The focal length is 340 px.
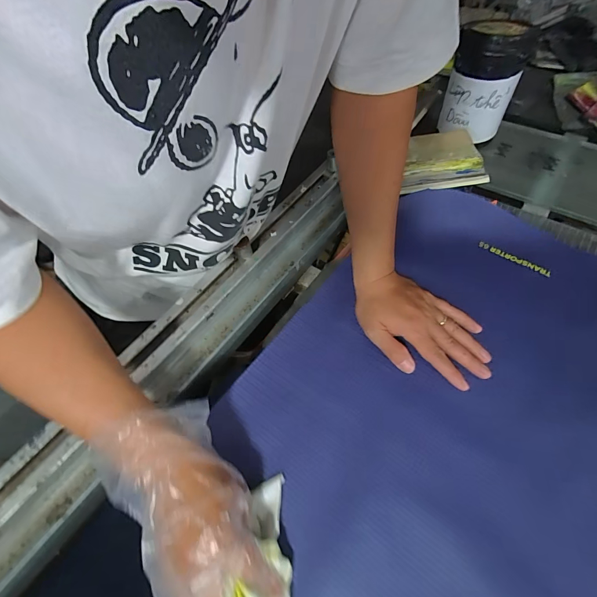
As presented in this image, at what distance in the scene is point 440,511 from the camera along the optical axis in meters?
0.33

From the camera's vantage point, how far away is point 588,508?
319 mm

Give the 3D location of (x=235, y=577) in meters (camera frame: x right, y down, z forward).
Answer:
(-0.050, 0.220, 0.264)

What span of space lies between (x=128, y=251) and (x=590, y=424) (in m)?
0.54

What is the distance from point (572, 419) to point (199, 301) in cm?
47.0

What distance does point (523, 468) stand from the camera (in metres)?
0.34

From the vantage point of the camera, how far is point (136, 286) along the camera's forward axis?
0.50m

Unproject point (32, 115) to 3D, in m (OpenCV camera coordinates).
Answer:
(-0.148, -0.101, 0.186)

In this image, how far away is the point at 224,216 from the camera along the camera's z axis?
343 mm

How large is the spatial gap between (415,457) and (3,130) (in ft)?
1.40

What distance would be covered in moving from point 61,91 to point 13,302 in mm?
162

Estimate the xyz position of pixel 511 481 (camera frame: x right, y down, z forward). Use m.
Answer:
(0.215, 0.185, 0.338)

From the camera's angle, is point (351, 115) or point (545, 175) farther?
point (545, 175)

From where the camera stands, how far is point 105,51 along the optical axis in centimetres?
16.6

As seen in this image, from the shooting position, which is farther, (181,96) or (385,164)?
(385,164)

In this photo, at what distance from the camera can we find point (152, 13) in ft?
0.52

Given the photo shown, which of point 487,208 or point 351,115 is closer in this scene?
point 351,115

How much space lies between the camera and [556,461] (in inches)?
13.45

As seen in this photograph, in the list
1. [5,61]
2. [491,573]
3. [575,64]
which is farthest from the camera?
[575,64]

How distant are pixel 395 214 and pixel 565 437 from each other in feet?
0.97

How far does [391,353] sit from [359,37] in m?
0.31

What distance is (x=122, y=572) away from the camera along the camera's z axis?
34.1cm

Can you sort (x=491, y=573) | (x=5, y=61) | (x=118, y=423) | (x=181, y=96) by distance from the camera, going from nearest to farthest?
(x=5, y=61), (x=181, y=96), (x=118, y=423), (x=491, y=573)
